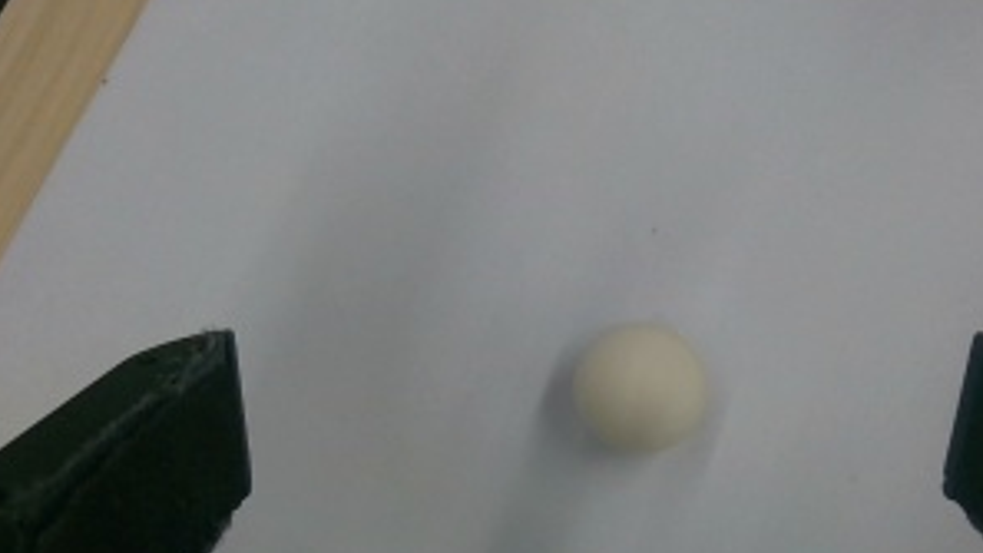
* **breadth of the white ball:** 1.5in
